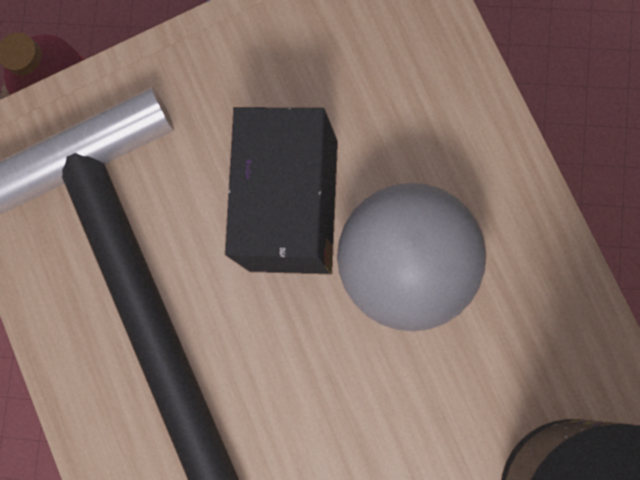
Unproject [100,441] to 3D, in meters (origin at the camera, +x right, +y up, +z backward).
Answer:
(-0.119, -0.110, -0.556)

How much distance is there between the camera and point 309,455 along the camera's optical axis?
1.777ft

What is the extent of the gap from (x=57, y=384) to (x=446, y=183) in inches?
9.48

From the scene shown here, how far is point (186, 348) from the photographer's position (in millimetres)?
559

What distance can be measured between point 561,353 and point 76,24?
2.007 ft

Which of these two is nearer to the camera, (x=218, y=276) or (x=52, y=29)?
(x=218, y=276)

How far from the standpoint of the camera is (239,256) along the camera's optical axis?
0.50 meters

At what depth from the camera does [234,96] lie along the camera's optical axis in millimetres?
579

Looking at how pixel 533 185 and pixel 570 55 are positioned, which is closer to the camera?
pixel 533 185

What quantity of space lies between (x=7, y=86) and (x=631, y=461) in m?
0.64

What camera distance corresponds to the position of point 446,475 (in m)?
0.53

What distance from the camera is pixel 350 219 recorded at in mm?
506

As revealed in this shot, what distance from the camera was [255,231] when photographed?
49.6 centimetres

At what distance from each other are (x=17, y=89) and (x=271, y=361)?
385 millimetres

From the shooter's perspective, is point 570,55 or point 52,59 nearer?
point 52,59

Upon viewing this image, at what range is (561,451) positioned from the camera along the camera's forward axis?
36.0 cm

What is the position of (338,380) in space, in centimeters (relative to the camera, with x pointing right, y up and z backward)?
(1.0, -7.5, -54.6)
